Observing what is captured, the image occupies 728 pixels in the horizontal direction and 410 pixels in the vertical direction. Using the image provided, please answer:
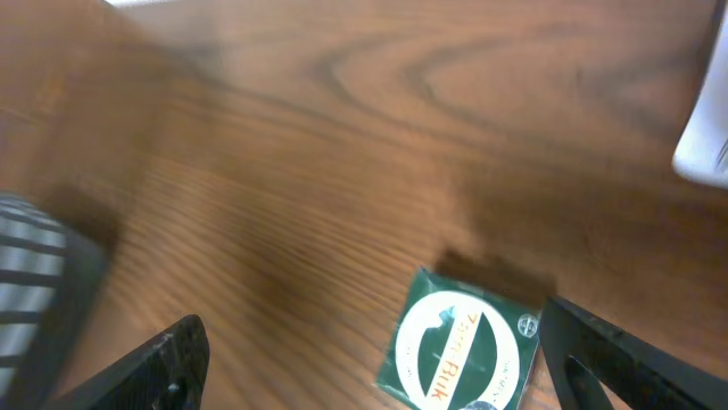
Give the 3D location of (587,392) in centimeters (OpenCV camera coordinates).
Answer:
(4.3, 3.6, 6.9)

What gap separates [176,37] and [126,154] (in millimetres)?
150

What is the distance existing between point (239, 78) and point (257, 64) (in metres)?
0.023

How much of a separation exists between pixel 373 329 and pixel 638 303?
12.8 centimetres

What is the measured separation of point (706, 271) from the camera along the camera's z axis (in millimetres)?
152

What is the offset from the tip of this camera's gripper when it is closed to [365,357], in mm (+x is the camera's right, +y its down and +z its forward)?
(3, 52, 114)

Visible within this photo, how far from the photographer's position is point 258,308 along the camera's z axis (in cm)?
25.4

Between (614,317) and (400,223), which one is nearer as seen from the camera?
(614,317)

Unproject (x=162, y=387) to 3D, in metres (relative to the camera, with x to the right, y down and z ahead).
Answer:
(-0.038, 0.035, 0.070)

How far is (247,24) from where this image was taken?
0.369 meters

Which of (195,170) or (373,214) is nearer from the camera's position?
(373,214)

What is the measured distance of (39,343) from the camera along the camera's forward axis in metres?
0.311

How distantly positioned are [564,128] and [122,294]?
37.1 cm

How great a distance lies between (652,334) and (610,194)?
64mm

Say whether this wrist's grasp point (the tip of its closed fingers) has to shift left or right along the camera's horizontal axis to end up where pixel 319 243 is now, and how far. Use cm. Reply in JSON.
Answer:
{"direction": "left", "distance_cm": 2.8}

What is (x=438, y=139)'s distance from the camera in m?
0.230

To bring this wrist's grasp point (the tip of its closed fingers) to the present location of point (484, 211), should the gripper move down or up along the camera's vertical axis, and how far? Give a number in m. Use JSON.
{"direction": "up", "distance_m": 0.031}

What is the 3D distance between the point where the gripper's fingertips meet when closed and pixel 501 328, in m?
0.092

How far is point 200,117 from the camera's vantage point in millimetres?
357

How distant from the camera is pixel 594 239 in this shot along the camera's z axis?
0.174 m

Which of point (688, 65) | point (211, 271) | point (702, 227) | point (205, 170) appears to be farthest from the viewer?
point (205, 170)

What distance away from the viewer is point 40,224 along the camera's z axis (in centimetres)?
31.9

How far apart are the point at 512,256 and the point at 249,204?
0.640 feet

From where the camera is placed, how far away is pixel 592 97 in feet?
0.639

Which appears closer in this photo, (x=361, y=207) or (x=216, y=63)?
(x=361, y=207)

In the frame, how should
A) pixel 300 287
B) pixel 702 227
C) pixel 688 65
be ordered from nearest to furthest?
pixel 702 227 → pixel 688 65 → pixel 300 287

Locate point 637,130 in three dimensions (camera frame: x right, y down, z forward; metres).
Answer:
(0.136, -0.036, 0.180)
